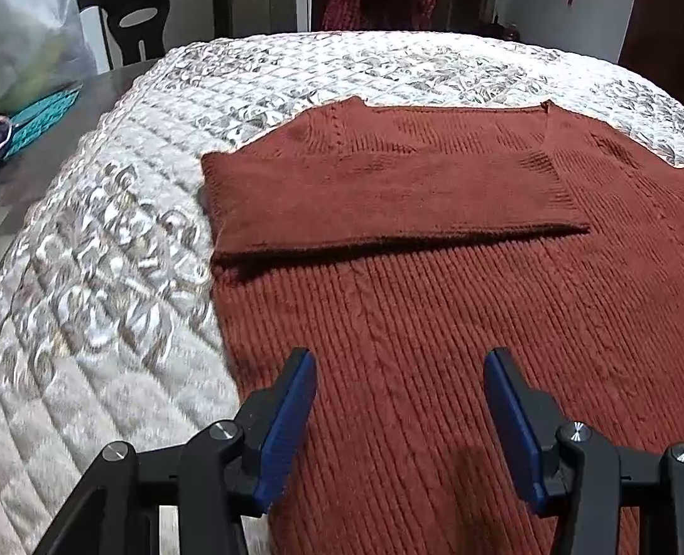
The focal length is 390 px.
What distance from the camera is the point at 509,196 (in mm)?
217

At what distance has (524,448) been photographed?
7.1 centimetres

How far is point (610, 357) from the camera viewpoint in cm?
14.5

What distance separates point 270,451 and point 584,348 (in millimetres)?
144

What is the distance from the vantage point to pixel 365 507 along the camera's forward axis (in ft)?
0.39

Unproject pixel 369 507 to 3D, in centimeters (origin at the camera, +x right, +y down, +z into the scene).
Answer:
(0.7, 8.0, 11.7)

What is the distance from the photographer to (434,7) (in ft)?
2.75

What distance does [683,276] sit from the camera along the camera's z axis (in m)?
0.17

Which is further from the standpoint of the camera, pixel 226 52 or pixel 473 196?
pixel 226 52

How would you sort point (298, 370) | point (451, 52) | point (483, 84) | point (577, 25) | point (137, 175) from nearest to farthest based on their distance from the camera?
point (298, 370), point (137, 175), point (483, 84), point (451, 52), point (577, 25)

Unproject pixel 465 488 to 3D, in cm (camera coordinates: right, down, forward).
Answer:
(4.1, 7.6, 11.7)

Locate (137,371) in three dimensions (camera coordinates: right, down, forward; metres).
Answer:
(-0.098, 0.045, 0.163)

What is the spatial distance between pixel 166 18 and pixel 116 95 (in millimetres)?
341

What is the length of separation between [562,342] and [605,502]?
11.9cm

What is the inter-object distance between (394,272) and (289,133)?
0.15 meters

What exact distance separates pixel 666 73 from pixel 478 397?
10.103 ft

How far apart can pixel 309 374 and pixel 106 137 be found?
35.5 cm

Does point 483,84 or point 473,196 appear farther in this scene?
point 483,84

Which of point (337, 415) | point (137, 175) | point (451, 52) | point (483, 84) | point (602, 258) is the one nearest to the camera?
point (337, 415)

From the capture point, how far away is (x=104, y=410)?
149 millimetres

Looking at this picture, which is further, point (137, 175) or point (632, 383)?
point (137, 175)

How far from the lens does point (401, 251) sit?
7.64 inches

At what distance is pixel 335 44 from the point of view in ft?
1.56
